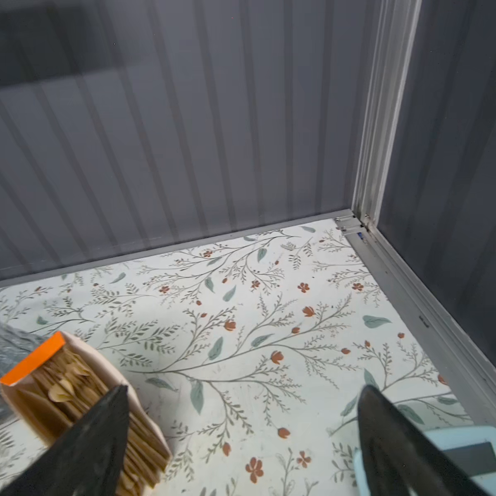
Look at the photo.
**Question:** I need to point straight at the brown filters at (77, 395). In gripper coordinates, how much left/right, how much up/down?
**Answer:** 13.6cm to the left, 12.2cm down

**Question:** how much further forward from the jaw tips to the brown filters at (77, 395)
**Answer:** 9.2cm

